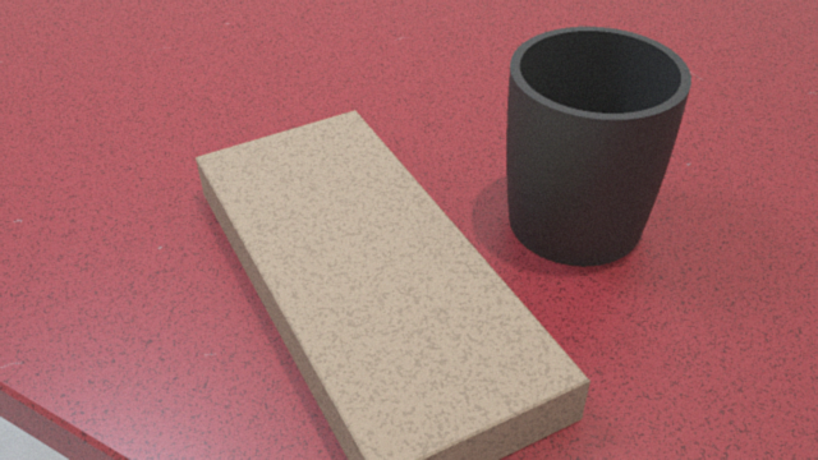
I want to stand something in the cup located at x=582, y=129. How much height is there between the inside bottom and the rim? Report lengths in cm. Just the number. 7.7
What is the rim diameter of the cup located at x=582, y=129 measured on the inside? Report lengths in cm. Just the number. 6.3
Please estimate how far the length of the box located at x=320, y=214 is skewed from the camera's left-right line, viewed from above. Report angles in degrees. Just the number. 62
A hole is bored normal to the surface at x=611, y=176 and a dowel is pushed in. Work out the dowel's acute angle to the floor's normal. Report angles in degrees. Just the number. 87
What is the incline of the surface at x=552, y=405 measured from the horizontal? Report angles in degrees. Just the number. 89
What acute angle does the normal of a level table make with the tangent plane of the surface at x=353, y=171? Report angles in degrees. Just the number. 90
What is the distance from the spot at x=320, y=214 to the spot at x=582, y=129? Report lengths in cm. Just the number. 11.4
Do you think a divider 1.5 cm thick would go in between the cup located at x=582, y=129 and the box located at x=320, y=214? yes
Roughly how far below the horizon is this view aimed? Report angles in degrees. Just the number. 42
